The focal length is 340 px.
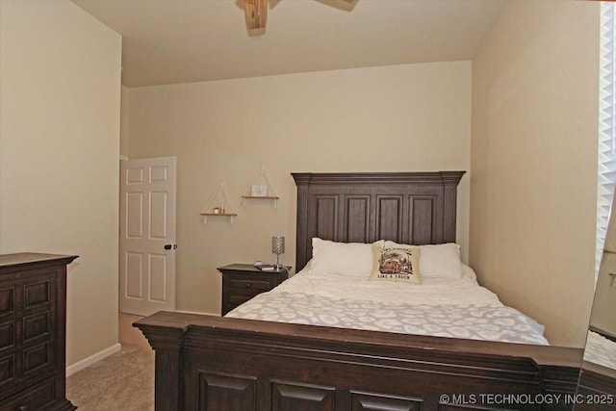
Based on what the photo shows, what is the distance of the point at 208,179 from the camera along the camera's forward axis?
4184 millimetres

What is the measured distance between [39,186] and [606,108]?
129 inches

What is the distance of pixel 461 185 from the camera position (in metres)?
3.52

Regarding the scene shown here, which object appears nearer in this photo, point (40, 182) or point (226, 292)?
point (40, 182)

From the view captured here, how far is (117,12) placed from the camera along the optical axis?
8.91 feet

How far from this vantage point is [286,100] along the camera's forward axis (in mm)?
3961

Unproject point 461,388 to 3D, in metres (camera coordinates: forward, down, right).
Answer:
(1.12, 0.59, 0.50)

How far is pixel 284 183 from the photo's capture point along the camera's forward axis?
394 cm

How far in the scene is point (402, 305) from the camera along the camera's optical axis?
203cm

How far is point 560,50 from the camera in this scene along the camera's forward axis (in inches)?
67.2

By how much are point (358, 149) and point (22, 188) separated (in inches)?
115

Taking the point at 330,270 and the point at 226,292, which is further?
the point at 226,292

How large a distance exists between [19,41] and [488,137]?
11.6ft

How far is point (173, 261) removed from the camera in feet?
13.5

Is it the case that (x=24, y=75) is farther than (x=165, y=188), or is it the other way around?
(x=165, y=188)

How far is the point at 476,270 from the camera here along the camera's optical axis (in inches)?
124

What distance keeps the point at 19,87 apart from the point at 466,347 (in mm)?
3011

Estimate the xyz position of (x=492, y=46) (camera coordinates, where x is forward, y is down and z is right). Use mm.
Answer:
(2838, -1307, 1517)

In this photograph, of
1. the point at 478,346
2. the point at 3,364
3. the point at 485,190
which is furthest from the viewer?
the point at 485,190

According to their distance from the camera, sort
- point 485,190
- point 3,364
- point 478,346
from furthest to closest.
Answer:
point 485,190 → point 3,364 → point 478,346

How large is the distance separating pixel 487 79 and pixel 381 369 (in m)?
2.75

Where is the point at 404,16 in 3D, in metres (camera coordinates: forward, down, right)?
(2.74, -1.50, 0.77)

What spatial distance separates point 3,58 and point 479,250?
12.7 ft
